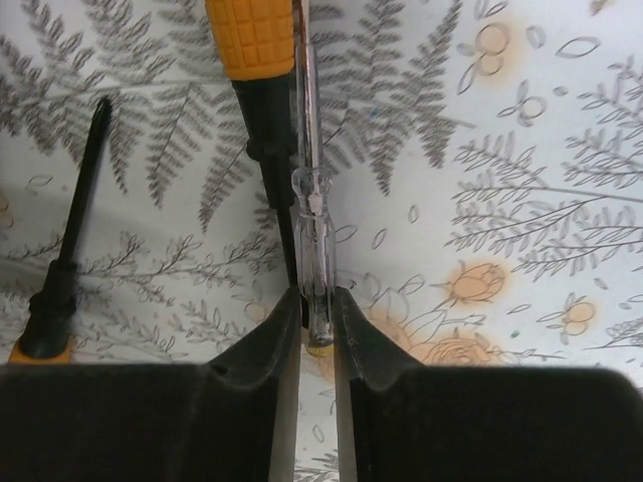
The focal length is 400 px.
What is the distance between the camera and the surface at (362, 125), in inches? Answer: 5
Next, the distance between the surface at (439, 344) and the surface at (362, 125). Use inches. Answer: 4
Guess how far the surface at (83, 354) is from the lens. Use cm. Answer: 18
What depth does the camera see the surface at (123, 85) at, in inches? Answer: 5
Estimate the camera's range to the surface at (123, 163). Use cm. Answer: 13
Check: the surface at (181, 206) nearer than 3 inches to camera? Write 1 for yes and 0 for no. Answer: 0
